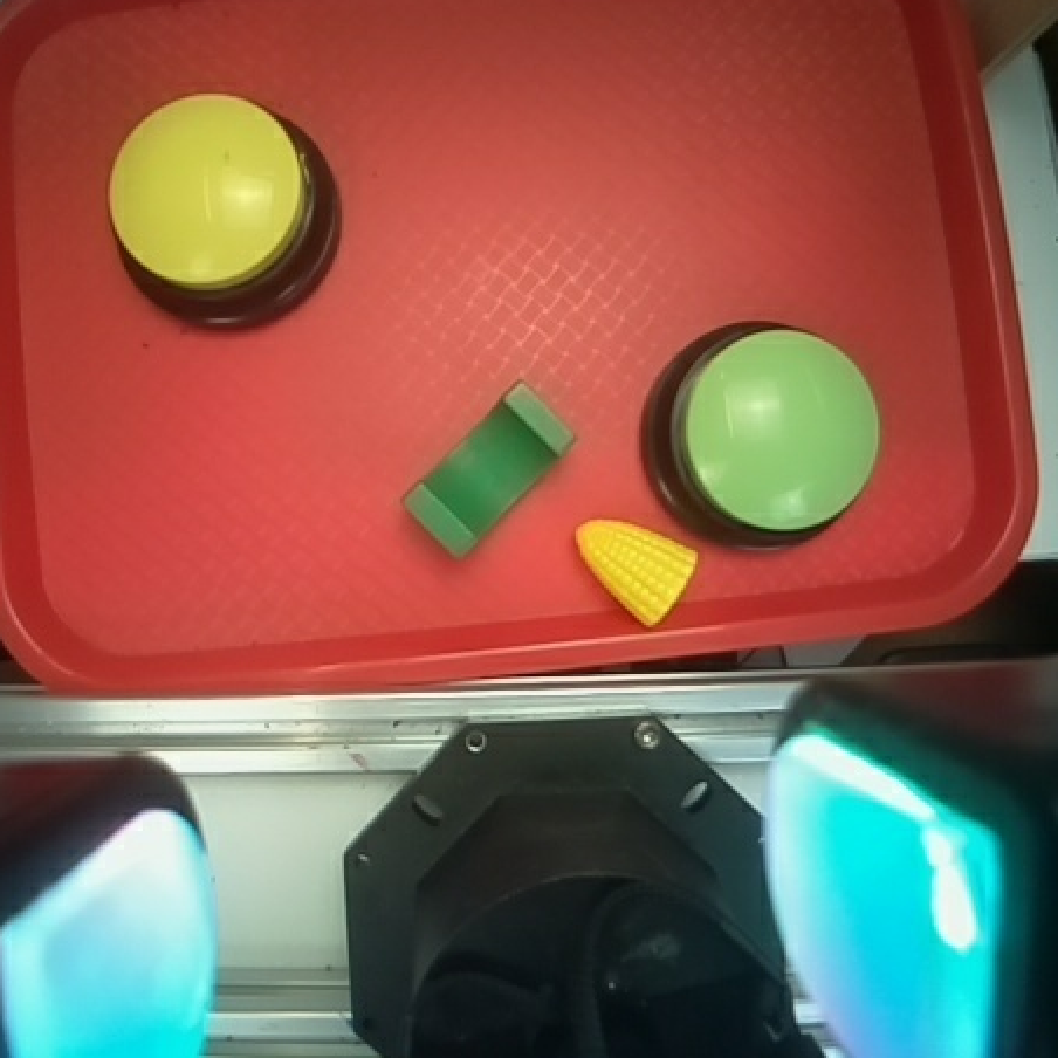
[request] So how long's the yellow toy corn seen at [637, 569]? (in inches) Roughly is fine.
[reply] About 2 inches.
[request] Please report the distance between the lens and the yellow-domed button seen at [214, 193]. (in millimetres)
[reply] The depth is 266 millimetres.
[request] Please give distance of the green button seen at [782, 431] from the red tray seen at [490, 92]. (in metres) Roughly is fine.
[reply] 0.18 metres or so.
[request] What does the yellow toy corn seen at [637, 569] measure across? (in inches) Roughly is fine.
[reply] My estimate is 1 inch.
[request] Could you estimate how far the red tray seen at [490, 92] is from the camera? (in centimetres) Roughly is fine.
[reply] The depth is 31 centimetres.
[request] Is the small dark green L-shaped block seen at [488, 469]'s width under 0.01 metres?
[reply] nope
